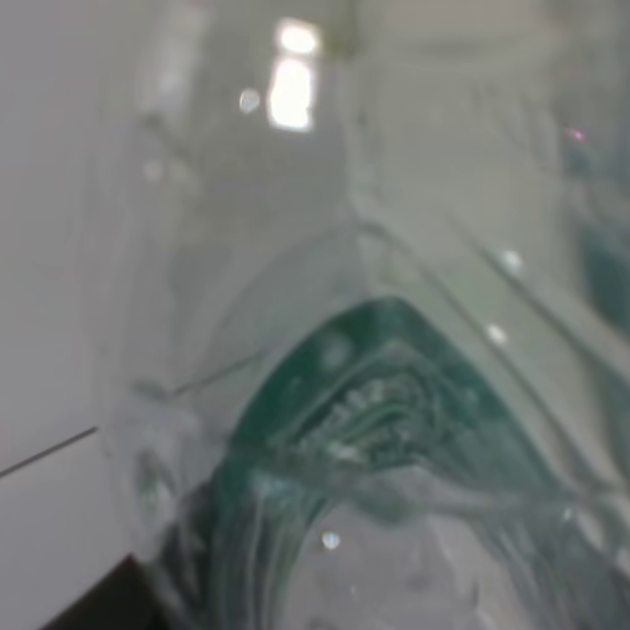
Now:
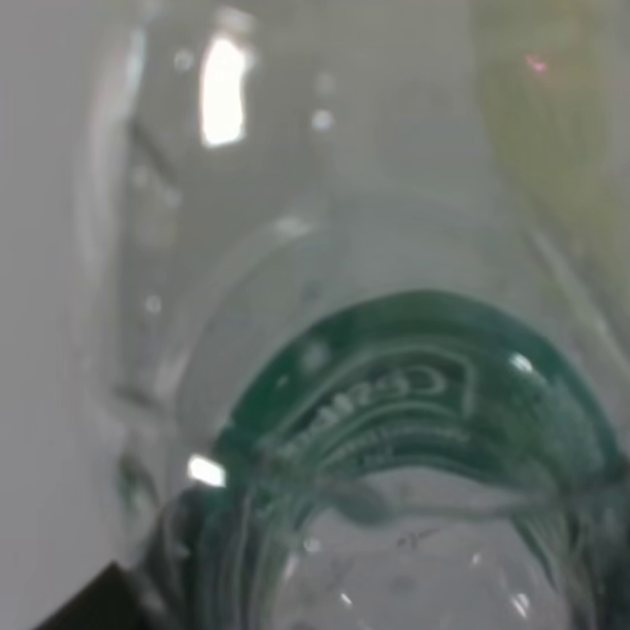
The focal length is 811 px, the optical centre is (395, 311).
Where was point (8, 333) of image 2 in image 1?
out of view
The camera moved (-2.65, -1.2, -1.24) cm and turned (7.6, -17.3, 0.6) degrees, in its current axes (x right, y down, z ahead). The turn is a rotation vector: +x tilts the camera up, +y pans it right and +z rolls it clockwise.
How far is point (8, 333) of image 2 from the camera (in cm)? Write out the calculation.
Same point in image 1: out of view, so can't triangulate
Depth ≈ 29.6 cm
